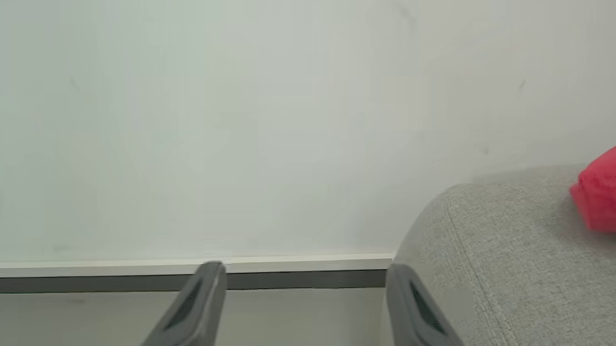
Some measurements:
| sensor-to-skirting board at pixel (110, 268) distance | 0.690 m |
| greater camera distance (the point at (396, 144), the point at (80, 245)) | the point at (80, 245) |
| depth reading for the point at (172, 153) | 0.606 m |
| line length the point at (80, 245) to the skirting board at pixel (110, 268) | 0.061 m |
| the point at (122, 182) camera distance | 0.628 m |
| the point at (336, 191) distance from lens | 0.623 m |
| the point at (157, 286) observed depth | 0.712 m |
